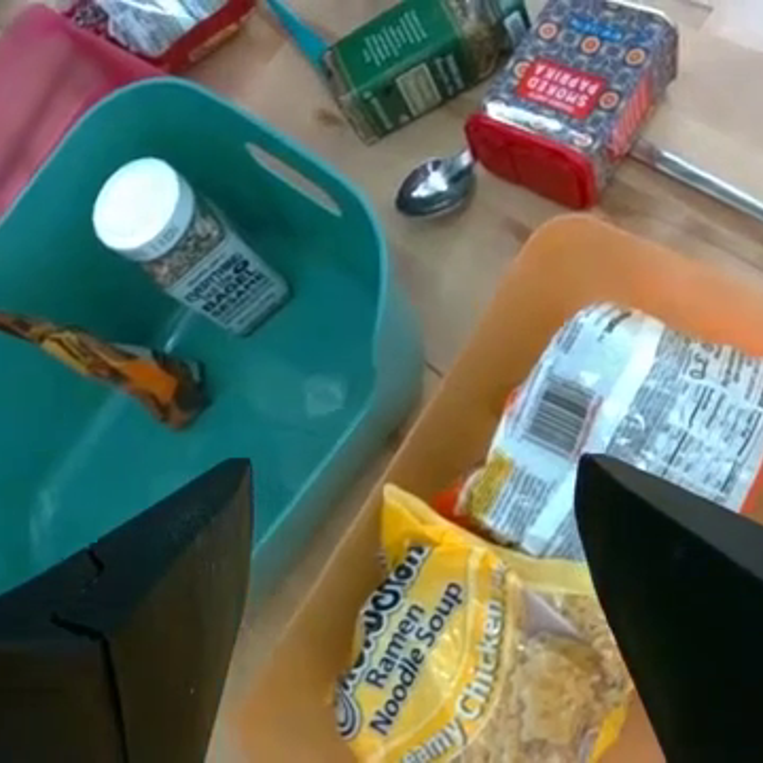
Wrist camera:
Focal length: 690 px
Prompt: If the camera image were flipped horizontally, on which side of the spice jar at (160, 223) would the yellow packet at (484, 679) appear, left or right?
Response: left

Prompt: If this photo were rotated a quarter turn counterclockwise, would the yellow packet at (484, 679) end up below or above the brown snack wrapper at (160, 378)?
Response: above

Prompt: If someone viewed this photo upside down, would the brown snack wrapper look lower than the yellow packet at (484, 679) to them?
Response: yes

